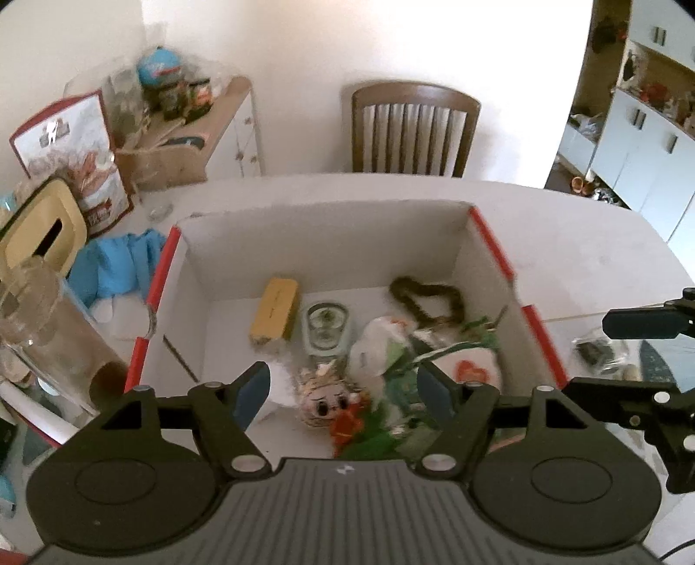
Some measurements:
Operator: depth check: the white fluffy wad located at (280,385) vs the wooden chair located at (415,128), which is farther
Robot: The farther one is the wooden chair.
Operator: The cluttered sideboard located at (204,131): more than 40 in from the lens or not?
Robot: no
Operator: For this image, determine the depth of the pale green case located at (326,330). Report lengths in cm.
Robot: Its depth is about 28.4 cm.
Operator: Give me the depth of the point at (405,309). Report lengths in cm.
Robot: I'd estimate 33.0 cm.
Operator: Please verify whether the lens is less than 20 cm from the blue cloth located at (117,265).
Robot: no
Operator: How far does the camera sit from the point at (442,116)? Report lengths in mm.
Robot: About 976 mm.
